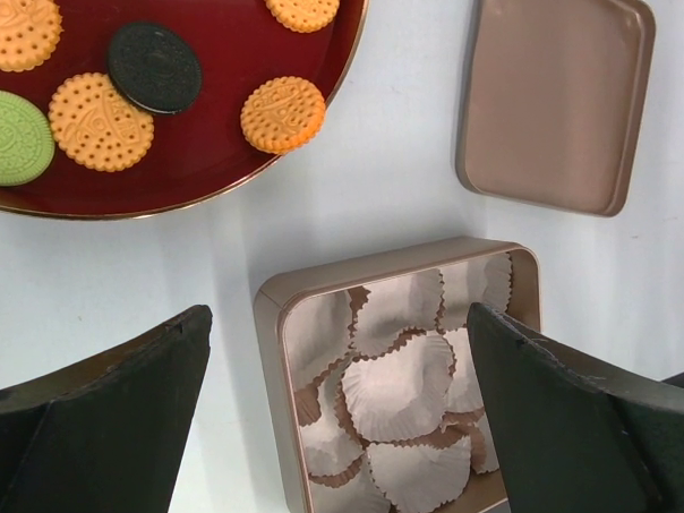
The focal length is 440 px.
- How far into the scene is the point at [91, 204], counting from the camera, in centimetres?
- 22.4 centimetres
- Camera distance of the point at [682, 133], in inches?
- 17.4 inches
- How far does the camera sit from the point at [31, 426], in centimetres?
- 6.4 centimetres
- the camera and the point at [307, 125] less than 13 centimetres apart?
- no
